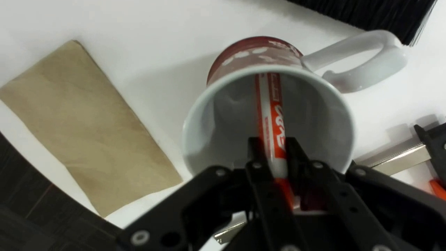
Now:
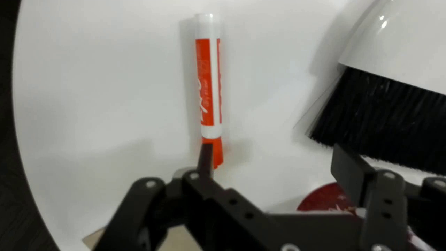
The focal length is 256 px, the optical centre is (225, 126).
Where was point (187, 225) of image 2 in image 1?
on the gripper
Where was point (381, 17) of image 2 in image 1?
out of view
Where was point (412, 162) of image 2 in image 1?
[343, 14]
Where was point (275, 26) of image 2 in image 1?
out of view
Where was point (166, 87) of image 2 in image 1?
out of view
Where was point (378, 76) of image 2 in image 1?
out of view
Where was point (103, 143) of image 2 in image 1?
out of view
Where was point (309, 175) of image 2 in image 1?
[225, 30]
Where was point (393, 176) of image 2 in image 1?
on the gripper
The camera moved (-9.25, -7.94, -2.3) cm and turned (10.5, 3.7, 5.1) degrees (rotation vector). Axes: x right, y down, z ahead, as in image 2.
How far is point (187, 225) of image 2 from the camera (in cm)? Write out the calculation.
In image 1: it moves with the camera, so can't triangulate
Depth by eye ≈ 11.9 cm
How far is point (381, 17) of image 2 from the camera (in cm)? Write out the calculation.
In image 1: out of view, so can't triangulate
Depth by eye ≈ 18.5 cm
